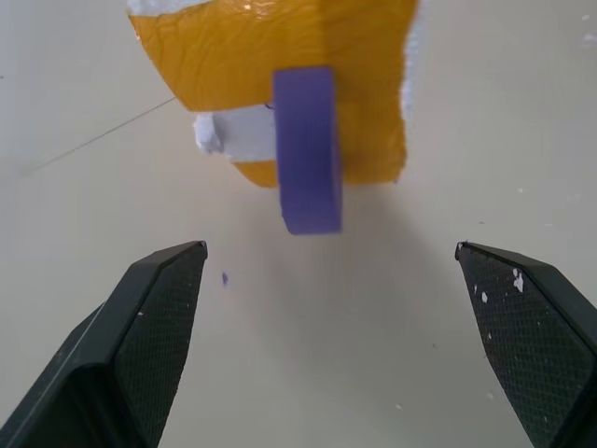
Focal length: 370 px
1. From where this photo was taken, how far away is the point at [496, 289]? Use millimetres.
The point at [496, 289] sits about 84 mm away.
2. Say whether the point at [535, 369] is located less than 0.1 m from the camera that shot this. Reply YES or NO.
YES.
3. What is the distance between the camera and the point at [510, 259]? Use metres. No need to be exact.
About 0.08 m from the camera.
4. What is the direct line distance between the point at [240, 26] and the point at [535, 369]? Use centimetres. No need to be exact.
approx 12 cm
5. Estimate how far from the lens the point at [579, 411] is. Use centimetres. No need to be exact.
Maybe 6 cm.
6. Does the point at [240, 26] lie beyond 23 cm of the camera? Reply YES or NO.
NO.
